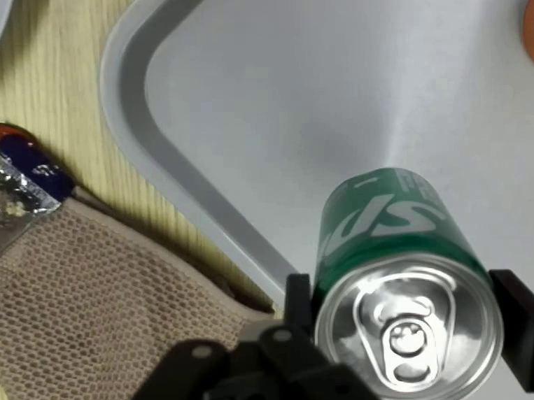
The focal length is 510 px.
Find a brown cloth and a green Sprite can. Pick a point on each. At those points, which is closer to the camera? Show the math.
Brown cloth: pixel (85, 301), depth ≈ 31.1 cm
Green Sprite can: pixel (405, 305), depth ≈ 14.6 cm
Compare the depths: 14.6 < 31.1
Closer to the camera: green Sprite can
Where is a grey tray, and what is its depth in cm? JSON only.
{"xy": [275, 95], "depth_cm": 28.1}
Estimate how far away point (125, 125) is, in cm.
27.4
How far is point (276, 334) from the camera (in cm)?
12.3
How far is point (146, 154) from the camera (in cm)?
28.0
